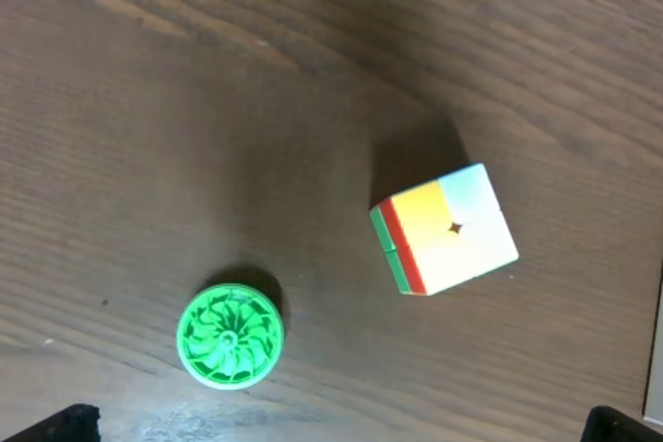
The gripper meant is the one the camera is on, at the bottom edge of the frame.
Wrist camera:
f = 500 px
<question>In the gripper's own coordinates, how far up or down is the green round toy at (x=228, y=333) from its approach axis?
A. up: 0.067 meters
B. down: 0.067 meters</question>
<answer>B</answer>
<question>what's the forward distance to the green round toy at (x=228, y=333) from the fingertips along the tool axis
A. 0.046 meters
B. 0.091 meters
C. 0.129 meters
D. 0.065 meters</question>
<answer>C</answer>
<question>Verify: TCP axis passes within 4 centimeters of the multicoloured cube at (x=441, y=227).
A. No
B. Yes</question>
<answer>A</answer>
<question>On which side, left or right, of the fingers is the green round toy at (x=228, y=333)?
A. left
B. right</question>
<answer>A</answer>
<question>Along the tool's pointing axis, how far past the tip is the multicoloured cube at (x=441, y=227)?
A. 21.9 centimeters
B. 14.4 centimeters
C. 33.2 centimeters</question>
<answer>B</answer>
